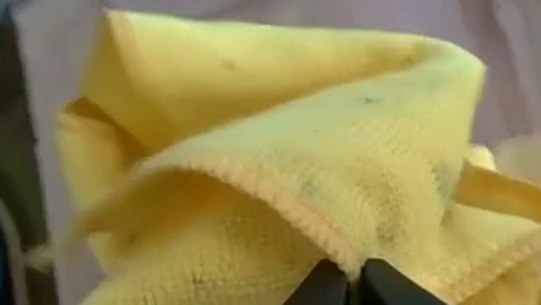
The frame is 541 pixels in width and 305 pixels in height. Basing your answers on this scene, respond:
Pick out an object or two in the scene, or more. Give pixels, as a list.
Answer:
- yellow towel [266, 173]

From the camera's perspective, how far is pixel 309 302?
8.1 cm

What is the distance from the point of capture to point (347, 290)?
90mm

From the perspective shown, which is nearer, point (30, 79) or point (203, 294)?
point (203, 294)

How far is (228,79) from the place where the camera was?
14.8cm

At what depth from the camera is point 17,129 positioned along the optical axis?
0.872 feet

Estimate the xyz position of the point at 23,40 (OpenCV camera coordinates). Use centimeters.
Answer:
(-12.0, -5.4, 27.3)

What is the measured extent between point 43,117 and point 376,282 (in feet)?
0.715

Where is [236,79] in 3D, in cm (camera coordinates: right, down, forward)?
(-0.9, -1.9, 14.8)

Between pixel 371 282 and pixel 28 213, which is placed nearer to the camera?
pixel 371 282

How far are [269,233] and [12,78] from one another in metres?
0.210

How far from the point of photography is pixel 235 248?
0.112 metres

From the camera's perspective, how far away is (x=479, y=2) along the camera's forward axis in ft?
0.762

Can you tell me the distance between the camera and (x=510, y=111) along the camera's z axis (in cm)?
22.2

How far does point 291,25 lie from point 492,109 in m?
0.096

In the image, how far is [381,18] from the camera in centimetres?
24.0

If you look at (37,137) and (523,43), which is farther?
(37,137)

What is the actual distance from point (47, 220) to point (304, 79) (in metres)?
0.163
